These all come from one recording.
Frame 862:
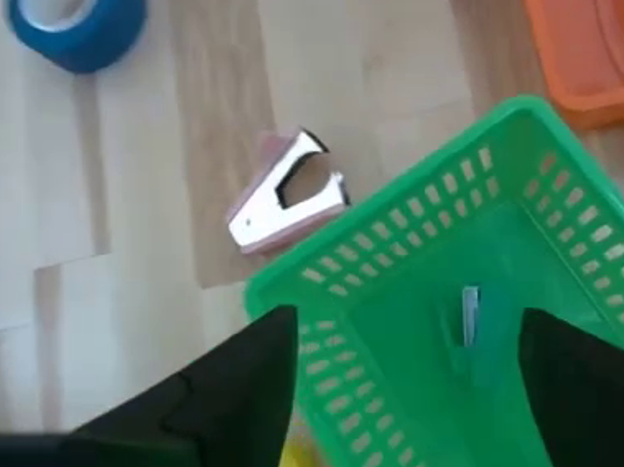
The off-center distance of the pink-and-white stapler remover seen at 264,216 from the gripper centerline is 5 centimeters to the left.
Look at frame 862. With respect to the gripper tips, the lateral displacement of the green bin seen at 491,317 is 4 centimeters to the right.
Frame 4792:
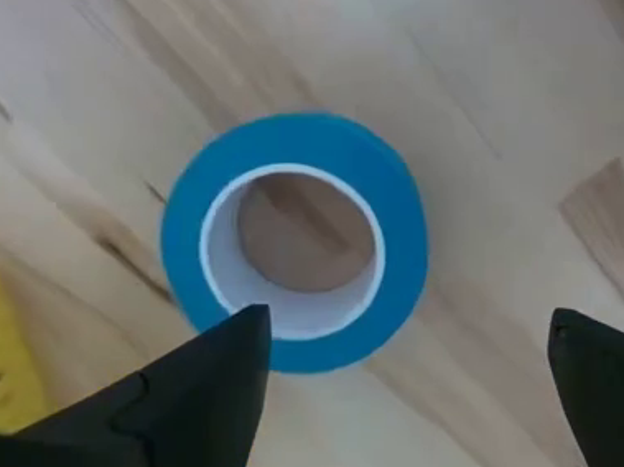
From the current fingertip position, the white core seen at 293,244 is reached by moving 3 centimeters to the left, 0 centimeters up and 4 centimeters forward.
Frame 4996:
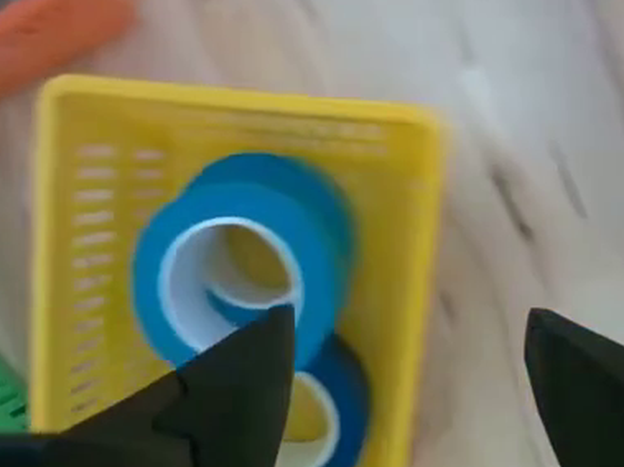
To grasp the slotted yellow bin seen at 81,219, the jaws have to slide left.
